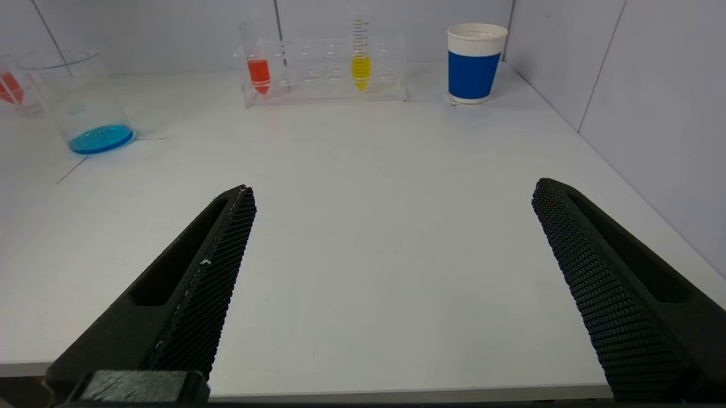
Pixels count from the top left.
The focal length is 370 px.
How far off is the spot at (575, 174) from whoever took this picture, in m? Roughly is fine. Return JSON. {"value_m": 0.37}
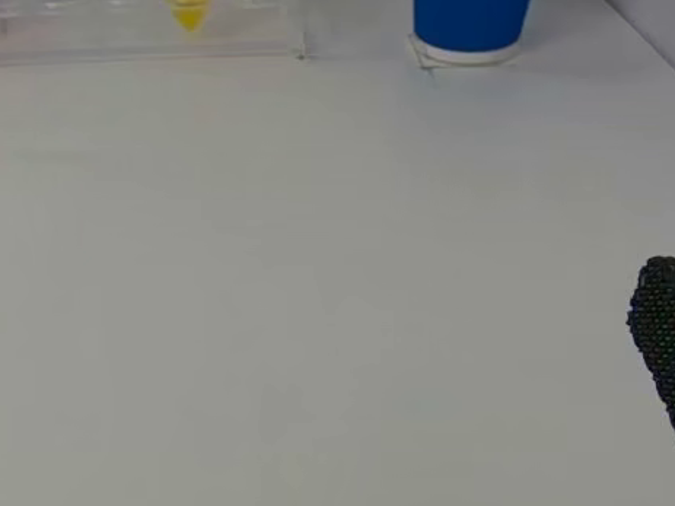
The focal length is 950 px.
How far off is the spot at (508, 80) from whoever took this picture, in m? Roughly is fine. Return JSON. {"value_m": 0.53}
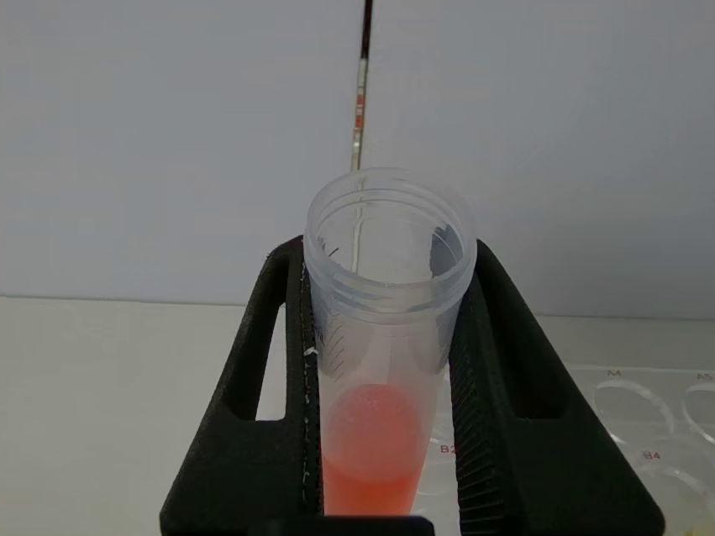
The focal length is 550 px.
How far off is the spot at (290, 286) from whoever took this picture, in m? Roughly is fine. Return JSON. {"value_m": 0.11}
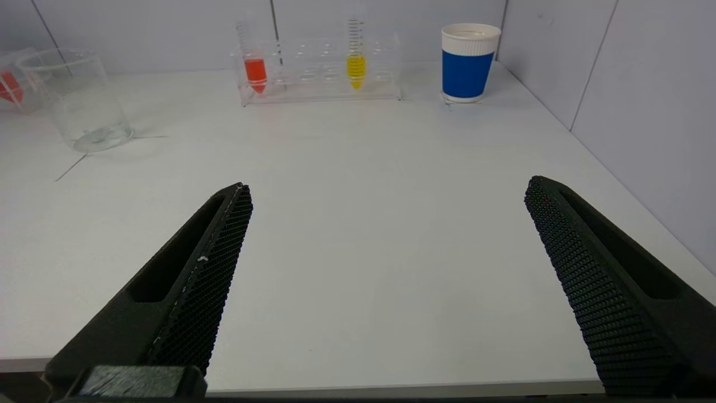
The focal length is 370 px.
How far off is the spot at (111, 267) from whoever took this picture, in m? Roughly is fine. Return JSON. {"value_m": 0.29}
